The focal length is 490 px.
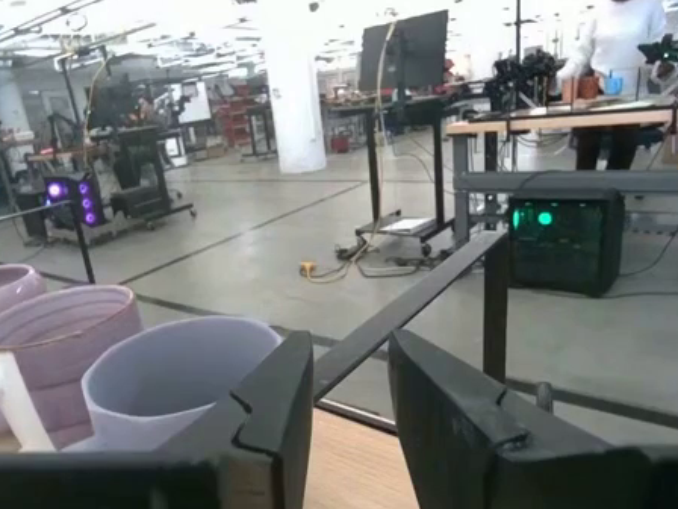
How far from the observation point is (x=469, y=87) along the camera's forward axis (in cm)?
323.9

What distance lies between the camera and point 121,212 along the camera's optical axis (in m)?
4.731

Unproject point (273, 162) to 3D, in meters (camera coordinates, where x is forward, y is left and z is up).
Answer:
(6.153, 0.836, 1.146)

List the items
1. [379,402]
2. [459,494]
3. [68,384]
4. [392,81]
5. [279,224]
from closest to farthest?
[459,494]
[68,384]
[379,402]
[392,81]
[279,224]

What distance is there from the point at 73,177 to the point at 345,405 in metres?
4.830

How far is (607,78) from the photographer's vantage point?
2.987 m

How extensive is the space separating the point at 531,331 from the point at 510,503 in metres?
2.354

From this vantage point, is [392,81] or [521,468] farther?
[392,81]

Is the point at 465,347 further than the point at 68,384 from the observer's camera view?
Yes

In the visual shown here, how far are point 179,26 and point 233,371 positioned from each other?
598.0cm

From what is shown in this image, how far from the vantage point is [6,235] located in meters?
5.048

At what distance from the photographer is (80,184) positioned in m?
4.441

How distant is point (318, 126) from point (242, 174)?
1.164 meters

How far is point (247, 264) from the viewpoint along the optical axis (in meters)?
3.464

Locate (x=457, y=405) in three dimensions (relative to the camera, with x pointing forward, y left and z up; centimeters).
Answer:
(7.1, -1.7, -2.1)

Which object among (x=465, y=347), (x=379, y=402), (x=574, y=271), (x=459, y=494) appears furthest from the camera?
(x=574, y=271)

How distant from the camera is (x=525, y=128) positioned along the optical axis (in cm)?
262.6

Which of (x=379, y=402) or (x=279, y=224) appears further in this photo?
(x=279, y=224)

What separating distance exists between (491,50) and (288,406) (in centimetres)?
518.3

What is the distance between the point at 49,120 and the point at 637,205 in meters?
5.166

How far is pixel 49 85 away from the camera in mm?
5105

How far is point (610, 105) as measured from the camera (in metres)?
2.668

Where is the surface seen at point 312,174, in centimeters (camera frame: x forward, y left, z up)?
(590.6, 32.9, 94.8)
